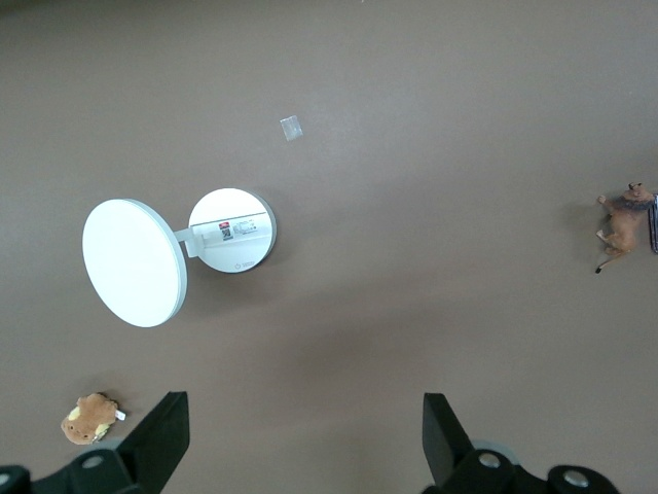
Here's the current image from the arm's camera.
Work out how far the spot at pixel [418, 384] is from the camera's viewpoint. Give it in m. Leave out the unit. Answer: 0.609
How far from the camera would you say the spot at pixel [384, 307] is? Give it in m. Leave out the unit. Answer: 0.593
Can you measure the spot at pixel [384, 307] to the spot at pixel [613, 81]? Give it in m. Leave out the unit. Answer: 0.443
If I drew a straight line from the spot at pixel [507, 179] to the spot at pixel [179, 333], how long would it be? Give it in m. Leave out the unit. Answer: 0.535
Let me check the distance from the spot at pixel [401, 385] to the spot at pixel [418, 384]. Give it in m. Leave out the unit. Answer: 0.027
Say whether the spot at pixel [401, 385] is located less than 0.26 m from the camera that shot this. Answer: No
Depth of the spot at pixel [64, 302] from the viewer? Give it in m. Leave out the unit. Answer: 0.605
